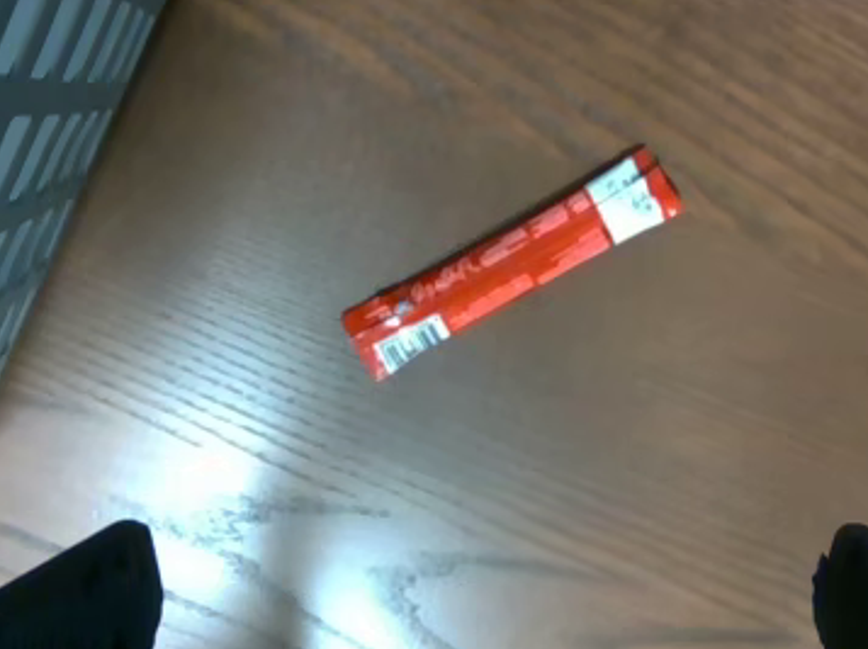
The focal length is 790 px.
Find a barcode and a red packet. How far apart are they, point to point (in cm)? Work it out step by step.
Barcode: at (424, 334), depth ≈ 35.6 cm
Red packet: at (626, 200), depth ≈ 35.3 cm
Gap across the image ≈ 10.8 cm
Depth gap = 35.6 - 35.3 = 0.3 cm
Total distance = √(gap across the image² + depth gap²) = √(10.8² + 0.3²) = 10.8 cm
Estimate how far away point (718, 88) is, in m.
0.357
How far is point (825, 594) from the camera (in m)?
0.094
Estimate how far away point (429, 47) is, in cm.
34.0
